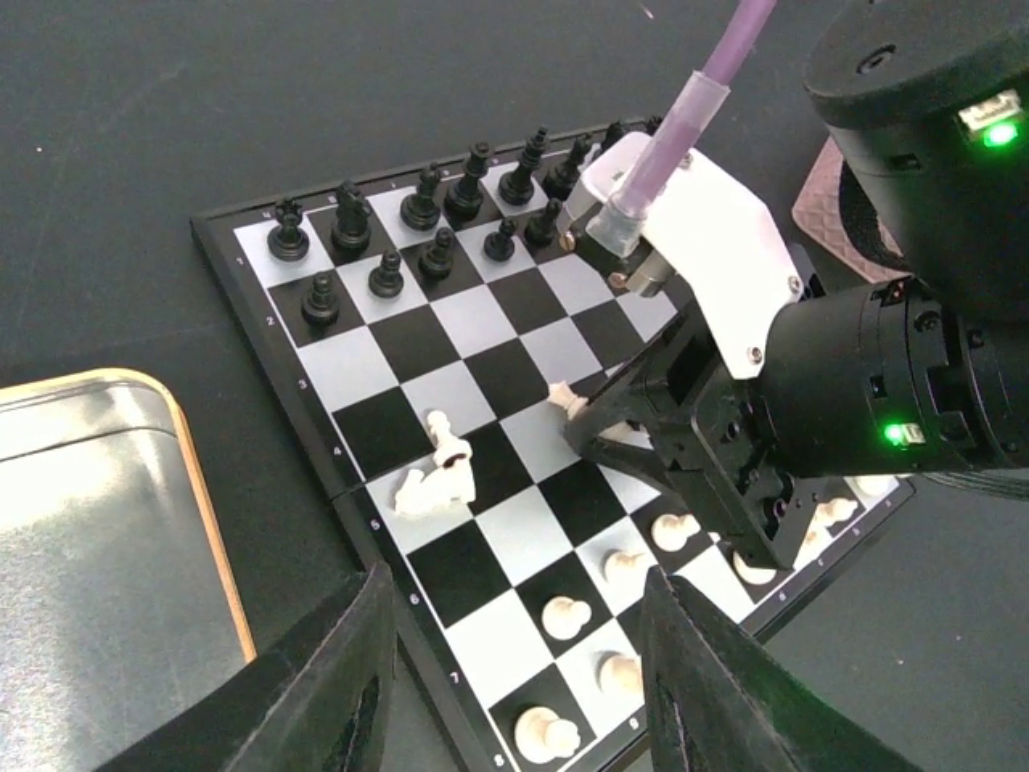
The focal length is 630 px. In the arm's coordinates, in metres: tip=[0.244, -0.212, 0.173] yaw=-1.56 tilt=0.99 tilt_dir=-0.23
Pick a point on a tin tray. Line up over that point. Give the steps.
Tin tray: at (200, 499)
Going straight down, the gripper lands at: (369, 677)
Gap right in the image ≈ -0.064 m
Gap up in the image ≈ 0.043 m
Image right, in the arm's axes = (cos(yaw), sin(yaw)) = (cos(-1.56), sin(-1.56)) = (0.011, -1.000)
Image up, in the arm's axes = (-sin(yaw), cos(yaw)) = (1.000, 0.011)
Move = gap right × image right + gap up × image up = -0.064 × (0.011, -1.000) + 0.043 × (1.000, 0.011) = (0.042, 0.064) m
New position = tip + move = (0.244, -0.212) + (0.042, 0.064) = (0.286, -0.148) m
Length of the move = √(0.042² + 0.064²) = 0.077 m
Lined up to begin with (within 0.02 m)? 0.077 ≥ 0.02, so no
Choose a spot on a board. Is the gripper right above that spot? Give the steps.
Board: at (481, 316)
Going straight down, the gripper lands at: (369, 677)
Gap right in the image ≈ 0.031 m
Gap up in the image ≈ 0.156 m
Image right, in the arm's axes = (cos(yaw), sin(yaw)) = (cos(-1.56), sin(-1.56)) = (0.011, -1.000)
Image up, in the arm's axes = (-sin(yaw), cos(yaw)) = (1.000, 0.011)
Move = gap right × image right + gap up × image up = 0.031 × (0.011, -1.000) + 0.156 × (1.000, 0.011) = (0.156, -0.029) m
New position = tip + move = (0.244, -0.212) + (0.156, -0.029) = (0.400, -0.241) m
Length of the move = √(0.156² + (-0.029)²) = 0.159 m
Lined up (within 0.02 m)? 0.159 ≥ 0.02, so no
